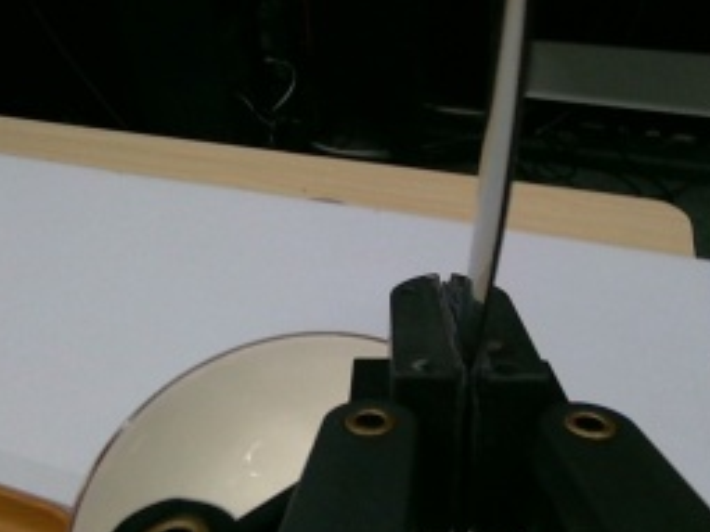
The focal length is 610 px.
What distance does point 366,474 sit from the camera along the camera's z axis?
62 mm

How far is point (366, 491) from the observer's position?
59mm

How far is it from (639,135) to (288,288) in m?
1.788

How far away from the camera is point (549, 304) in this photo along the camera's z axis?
0.306m

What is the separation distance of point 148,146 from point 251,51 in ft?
3.565

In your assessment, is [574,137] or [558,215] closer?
[558,215]

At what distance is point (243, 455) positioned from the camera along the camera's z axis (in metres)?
0.196

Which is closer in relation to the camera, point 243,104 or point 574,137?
point 243,104

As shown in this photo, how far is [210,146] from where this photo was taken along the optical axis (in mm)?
520

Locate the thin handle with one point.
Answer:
(499, 123)

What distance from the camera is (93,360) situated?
299 mm

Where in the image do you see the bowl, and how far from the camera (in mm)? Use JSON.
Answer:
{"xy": [240, 447], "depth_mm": 196}

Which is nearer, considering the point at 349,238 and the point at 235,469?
the point at 235,469

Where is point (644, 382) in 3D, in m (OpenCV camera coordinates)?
(0.131, 0.053, 0.266)

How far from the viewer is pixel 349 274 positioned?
1.100 ft

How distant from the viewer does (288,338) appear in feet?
0.660

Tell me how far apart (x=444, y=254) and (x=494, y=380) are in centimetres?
27.1

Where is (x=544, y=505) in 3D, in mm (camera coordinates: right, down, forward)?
(22, 28, 68)

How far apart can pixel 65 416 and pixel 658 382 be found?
10.49 inches
